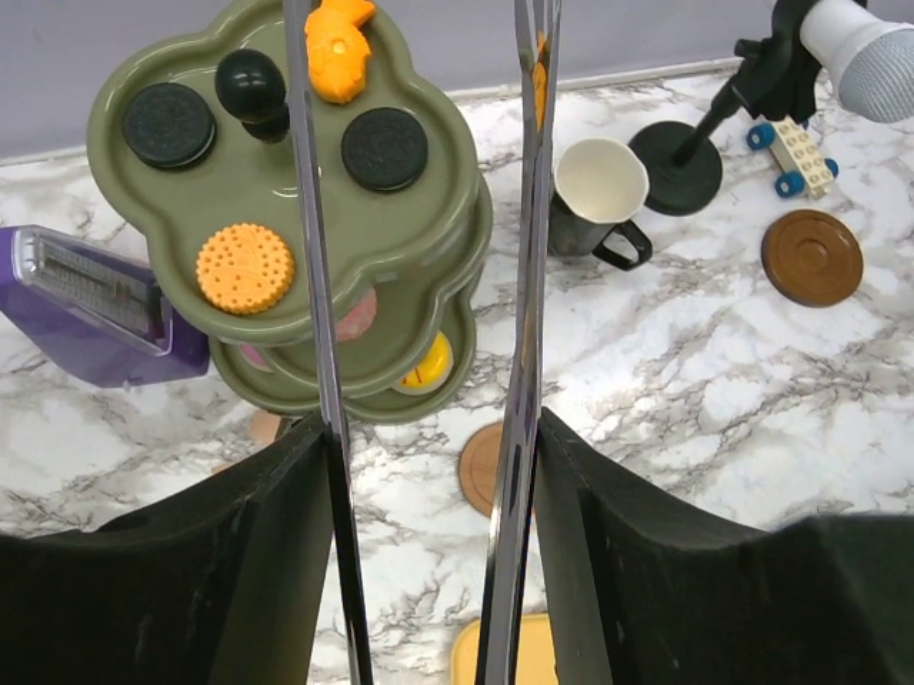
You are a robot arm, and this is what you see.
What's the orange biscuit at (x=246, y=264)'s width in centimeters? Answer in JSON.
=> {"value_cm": 4.8}
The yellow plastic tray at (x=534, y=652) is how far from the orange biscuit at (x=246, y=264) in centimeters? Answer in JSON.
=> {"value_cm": 40.9}
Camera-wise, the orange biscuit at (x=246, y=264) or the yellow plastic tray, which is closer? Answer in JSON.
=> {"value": "orange biscuit"}
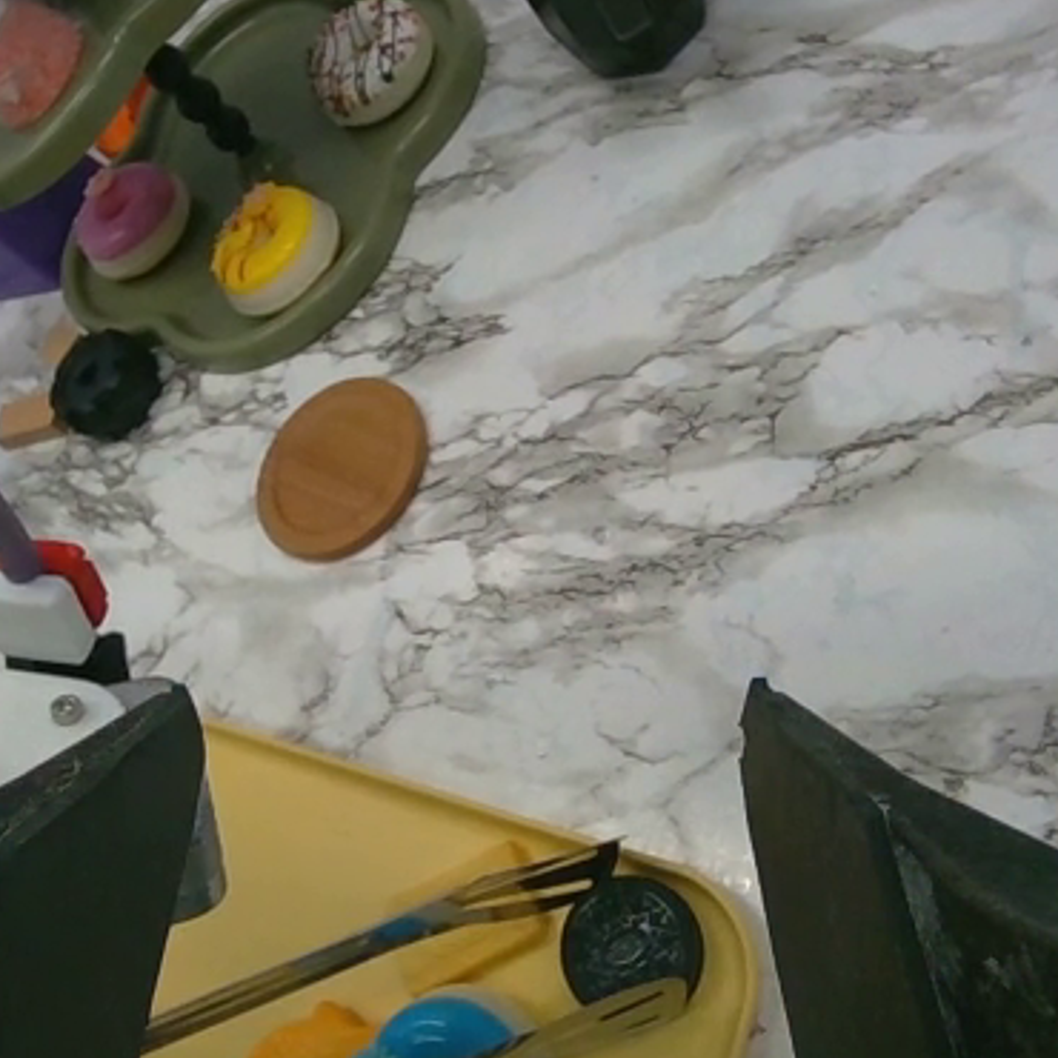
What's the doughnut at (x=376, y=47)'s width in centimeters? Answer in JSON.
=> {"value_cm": 6.7}
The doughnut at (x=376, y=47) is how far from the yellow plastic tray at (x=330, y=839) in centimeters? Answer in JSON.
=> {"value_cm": 39.4}
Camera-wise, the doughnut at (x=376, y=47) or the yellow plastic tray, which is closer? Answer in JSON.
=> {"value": "yellow plastic tray"}
